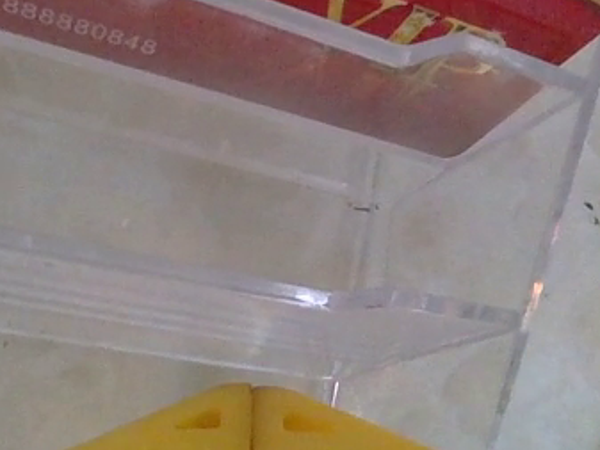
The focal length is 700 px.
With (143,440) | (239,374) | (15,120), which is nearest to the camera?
(143,440)

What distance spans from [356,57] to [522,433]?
11.2cm

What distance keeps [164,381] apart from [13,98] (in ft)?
0.190

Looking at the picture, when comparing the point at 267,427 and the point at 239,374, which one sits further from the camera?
the point at 239,374

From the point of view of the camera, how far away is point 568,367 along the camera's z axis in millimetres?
174

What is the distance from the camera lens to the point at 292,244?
0.462ft

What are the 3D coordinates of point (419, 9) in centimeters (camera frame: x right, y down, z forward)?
(1.5, -2.7, 8.7)

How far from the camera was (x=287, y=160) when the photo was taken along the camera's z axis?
0.140 metres

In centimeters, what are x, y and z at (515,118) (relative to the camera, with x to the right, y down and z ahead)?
(3.1, -1.6, 10.4)

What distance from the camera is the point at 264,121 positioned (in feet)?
0.451

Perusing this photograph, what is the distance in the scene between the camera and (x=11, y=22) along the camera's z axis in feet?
0.280

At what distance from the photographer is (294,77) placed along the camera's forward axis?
95 mm

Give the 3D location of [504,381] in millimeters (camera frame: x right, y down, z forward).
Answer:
(46, 35, 166)

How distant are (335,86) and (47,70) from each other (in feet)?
0.179

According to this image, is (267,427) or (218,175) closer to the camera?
(267,427)

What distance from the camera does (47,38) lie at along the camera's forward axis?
8.8 cm

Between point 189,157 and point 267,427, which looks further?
point 189,157

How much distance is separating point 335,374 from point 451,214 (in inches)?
1.71

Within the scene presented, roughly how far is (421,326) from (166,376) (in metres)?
0.053

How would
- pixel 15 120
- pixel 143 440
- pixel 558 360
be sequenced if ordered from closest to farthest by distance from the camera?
pixel 143 440 < pixel 15 120 < pixel 558 360

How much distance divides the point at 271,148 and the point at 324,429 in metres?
0.070

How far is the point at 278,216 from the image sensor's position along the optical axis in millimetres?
140

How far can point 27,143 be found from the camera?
0.387 feet
